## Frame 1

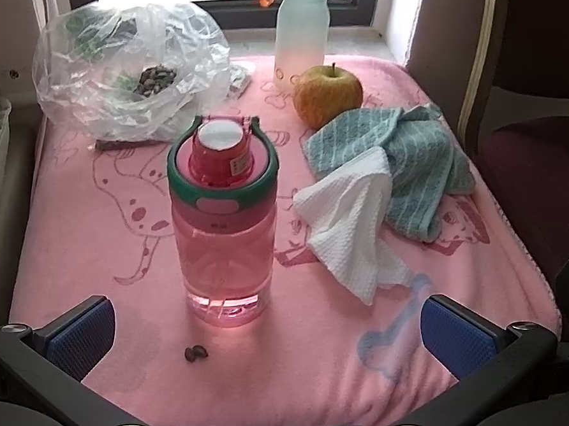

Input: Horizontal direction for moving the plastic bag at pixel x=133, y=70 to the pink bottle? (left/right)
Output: right
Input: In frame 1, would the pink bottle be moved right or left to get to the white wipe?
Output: right
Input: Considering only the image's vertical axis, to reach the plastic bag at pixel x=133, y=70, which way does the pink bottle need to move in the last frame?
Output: up
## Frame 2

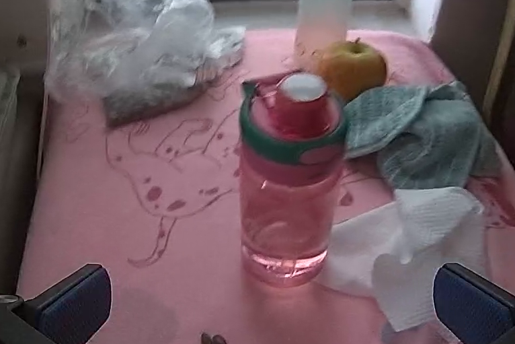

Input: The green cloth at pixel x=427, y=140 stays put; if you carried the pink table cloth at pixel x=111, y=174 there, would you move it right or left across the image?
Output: right
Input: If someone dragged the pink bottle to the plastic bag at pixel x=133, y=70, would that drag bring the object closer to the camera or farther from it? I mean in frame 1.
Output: farther
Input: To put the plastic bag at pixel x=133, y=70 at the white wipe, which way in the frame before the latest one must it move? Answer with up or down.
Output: down
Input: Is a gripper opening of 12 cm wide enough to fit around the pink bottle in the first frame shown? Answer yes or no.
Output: yes
